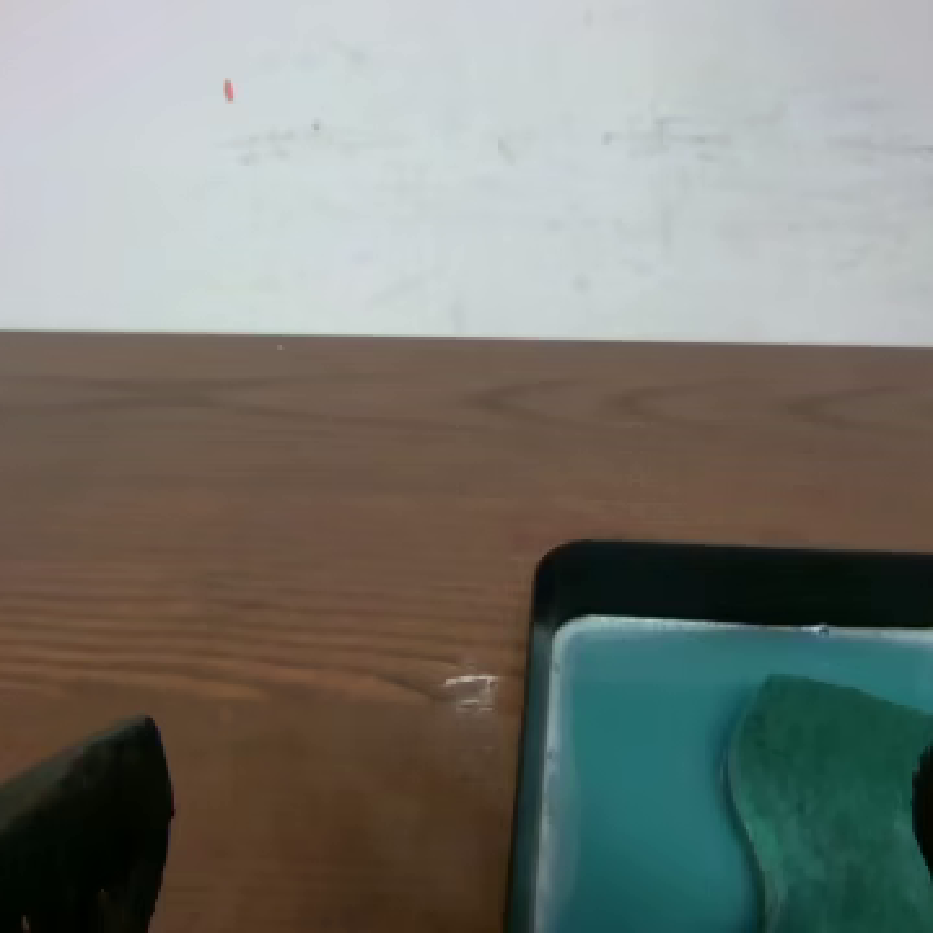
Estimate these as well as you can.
- lateral delta fingertips to the green sponge at (830, 747)
Use centimeters.
= right by 9
- How far in the gripper's pointing direction does the green sponge at (830, 747) lie beyond the fingertips (centimeters)? Digits only.
= 13
